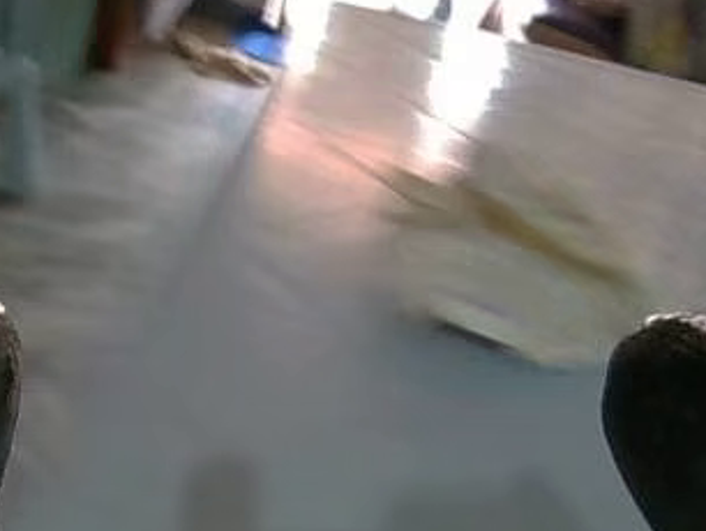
<question>Tell me how far into the scene the spot at pixel x=400, y=347 sits, measured from the camera.</question>
<answer>Somewhere near 32.6 centimeters.</answer>
<question>Tell me how far into the scene the spot at pixel x=432, y=144 sits, measured from the camera.</question>
<answer>Somewhere near 53.6 centimeters.</answer>
<question>Tell me how far into the scene the spot at pixel x=254, y=462 sits, measured from the camera.</question>
<answer>Somewhere near 25.1 centimeters.</answer>
